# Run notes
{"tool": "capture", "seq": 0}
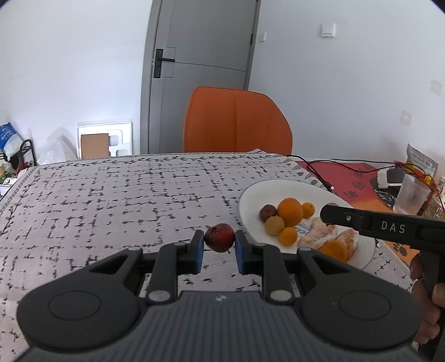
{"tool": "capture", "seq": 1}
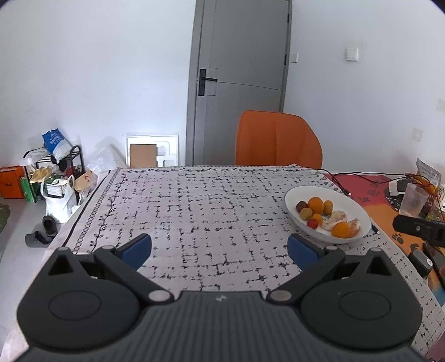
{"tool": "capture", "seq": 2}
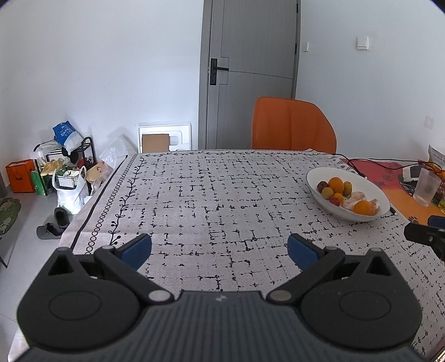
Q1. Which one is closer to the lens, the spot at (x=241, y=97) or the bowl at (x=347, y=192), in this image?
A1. the bowl at (x=347, y=192)

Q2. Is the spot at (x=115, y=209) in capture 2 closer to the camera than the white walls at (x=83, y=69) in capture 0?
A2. yes

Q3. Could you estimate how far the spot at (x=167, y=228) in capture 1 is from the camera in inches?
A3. 13.9in

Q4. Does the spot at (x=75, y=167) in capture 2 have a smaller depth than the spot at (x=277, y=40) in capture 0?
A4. no

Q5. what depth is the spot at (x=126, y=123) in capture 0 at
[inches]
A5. 56.4in

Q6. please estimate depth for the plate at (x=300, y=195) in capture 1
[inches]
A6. 18.1in

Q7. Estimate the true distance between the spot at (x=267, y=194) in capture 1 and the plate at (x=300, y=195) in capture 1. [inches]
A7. 3.2in

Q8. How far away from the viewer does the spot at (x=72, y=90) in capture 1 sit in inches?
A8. 52.3in

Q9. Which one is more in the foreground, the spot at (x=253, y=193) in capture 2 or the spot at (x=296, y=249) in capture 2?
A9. the spot at (x=296, y=249) in capture 2

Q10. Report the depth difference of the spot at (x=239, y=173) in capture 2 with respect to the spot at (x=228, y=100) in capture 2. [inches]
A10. -46.8in

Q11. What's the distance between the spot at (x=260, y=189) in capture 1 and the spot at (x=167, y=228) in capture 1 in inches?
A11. 10.6in

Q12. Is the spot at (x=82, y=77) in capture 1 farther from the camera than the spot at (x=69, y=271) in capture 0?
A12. yes

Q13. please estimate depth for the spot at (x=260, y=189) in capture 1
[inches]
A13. 20.6in

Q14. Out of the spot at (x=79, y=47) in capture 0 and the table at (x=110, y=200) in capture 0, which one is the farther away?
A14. the spot at (x=79, y=47) in capture 0

